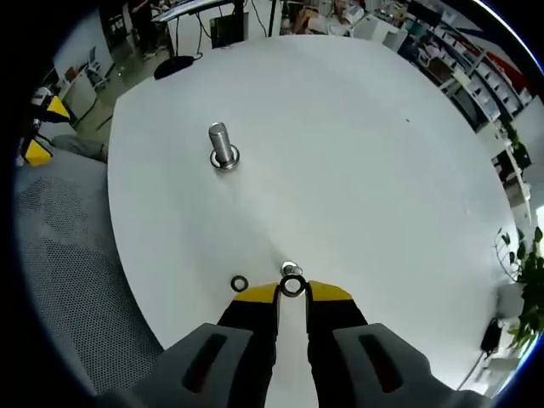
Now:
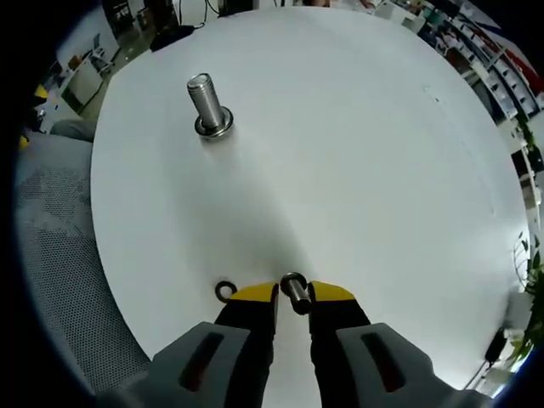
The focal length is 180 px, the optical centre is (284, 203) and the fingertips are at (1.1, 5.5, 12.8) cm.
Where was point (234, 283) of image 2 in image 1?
[246, 278]
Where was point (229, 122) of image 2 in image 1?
[236, 158]
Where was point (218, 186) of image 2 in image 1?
[230, 207]
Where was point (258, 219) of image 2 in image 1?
[263, 231]
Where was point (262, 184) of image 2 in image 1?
[264, 205]
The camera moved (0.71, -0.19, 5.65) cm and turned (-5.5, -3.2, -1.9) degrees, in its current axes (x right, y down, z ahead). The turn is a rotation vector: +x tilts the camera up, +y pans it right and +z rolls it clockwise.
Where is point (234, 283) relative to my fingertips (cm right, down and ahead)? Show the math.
Match in image 1: (246, 278)
Lens distortion: small
With the camera's turn undone = (246, 278) rotated by (5.5, 3.2, 1.9) degrees = (255, 257)
Shift in y = 257 − 283 = -26 px
Pixels from centre = 257 − 203 = 54 px
Depth = (focal length × move down − pixels from centre × move ahead) / shift = (180 × (-0.19) − 54 × 5.65) / (-26) = (-34.2 − 305.1) / (-26) = -339.3 / (-26) = 13.1 cm
Right of the camera ≈ -4.0 cm
Down from the camera ≈ 6.4 cm
From the fingertips = (right, down, depth) − fingertips = (-4.0, 6.4, 13.1) − (1.1, 5.5, 12.8) = (-5.1, 0.9, 0.3) cm
If I closed now, would that point be between the fingertips? no
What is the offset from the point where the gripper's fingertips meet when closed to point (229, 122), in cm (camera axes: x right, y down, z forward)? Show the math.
Match in image 1: (236, 158)
Lens distortion: too large to triangulate
Estimated depth ≈ 14.6 cm
Right of the camera ≈ -5.0 cm
Down from the camera ≈ -7.4 cm
From the fingertips = (right, down, depth) − fingertips = (-5.0, -7.4, 14.6) − (1.1, 5.5, 12.8) = (-6.1, -12.9, 1.8) cm
If I closed now, would that point be between the fingertips? no
